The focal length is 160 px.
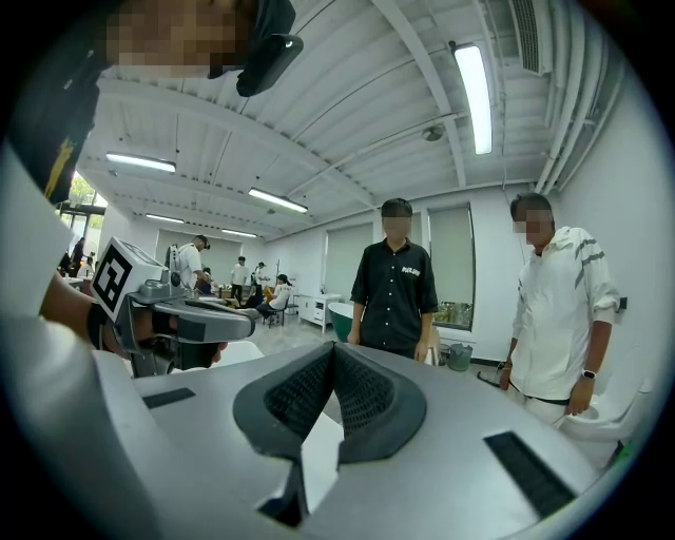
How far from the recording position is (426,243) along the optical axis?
2.59 metres

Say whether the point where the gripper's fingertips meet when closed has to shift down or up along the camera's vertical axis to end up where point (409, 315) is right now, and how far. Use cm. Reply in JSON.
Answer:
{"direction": "down", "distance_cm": 23.5}

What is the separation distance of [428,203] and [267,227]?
4.70 m

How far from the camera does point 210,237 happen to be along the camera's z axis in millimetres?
4396

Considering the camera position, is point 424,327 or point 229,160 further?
point 229,160

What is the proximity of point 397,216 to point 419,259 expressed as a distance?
295 mm

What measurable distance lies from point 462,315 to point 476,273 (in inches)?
27.87

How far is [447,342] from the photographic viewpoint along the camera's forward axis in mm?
2013

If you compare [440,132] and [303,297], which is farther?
[303,297]

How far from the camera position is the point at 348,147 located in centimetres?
176.0

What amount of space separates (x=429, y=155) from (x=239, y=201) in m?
3.45

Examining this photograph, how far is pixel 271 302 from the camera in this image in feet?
10.88

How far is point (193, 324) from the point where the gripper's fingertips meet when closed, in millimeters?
123

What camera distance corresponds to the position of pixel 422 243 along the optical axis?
2659mm

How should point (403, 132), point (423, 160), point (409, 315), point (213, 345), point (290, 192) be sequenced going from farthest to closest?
1. point (290, 192)
2. point (423, 160)
3. point (403, 132)
4. point (409, 315)
5. point (213, 345)

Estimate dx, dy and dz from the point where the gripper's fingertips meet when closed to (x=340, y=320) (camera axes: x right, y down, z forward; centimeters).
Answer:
(5.5, 88.7, 256.9)

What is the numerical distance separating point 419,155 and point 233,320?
2514 mm

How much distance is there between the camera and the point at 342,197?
10.180ft

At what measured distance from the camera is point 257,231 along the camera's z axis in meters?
4.83

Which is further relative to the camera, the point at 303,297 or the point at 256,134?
the point at 303,297

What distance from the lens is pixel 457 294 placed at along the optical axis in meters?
2.20

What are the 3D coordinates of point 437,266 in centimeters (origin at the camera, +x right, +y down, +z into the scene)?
(172.0, 0.5, 248.2)

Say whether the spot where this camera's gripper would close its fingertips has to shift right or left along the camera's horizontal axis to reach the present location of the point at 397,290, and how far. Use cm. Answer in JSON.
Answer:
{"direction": "right", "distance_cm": 35.4}

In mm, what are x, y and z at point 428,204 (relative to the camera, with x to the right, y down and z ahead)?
(1635, -1110, 2517)

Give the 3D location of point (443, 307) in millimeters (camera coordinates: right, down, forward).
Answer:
(1783, 697, 2341)

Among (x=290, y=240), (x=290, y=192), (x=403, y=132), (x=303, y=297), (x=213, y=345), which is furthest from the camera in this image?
(x=290, y=240)

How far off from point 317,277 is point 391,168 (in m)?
3.00
